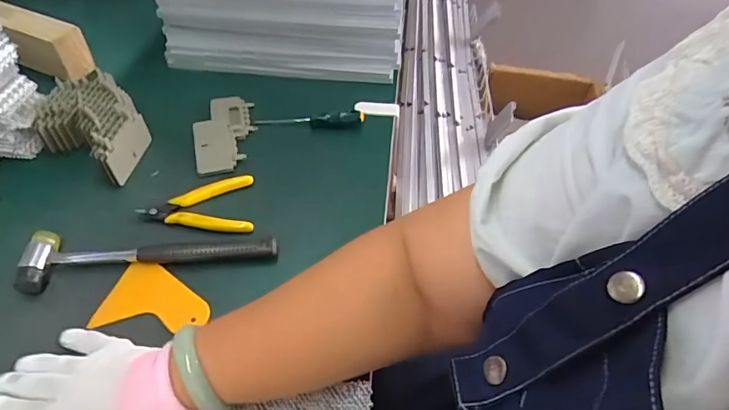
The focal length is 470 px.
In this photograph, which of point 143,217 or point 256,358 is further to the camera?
point 143,217

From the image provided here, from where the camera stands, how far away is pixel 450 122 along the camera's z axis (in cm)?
92.4

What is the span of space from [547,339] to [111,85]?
578mm

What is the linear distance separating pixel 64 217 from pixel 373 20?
1.476ft

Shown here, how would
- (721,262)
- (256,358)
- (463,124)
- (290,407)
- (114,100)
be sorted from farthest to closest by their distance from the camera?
1. (463,124)
2. (114,100)
3. (290,407)
4. (256,358)
5. (721,262)

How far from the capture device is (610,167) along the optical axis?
0.224 meters

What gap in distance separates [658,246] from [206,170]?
476mm

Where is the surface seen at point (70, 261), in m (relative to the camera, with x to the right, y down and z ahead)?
(-0.285, 0.055, 0.457)

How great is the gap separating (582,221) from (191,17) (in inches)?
24.29

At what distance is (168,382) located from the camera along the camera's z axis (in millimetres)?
337

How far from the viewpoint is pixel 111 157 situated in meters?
0.517

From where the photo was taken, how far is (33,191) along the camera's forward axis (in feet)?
1.725

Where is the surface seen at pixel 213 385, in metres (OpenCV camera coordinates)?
(-0.107, 0.128, 0.335)

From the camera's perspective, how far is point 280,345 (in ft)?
1.111

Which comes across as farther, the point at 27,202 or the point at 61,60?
the point at 61,60

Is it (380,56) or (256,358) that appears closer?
(256,358)

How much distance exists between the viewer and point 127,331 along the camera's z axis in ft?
1.383

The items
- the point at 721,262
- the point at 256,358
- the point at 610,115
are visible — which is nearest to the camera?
the point at 721,262

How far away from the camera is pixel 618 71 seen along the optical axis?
1126 millimetres

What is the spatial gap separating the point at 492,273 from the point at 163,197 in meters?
0.393

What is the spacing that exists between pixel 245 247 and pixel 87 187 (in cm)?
21.0

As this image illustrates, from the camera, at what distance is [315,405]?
15.06 inches

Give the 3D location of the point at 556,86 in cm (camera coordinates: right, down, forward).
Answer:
(46.9, -29.0, 115.0)
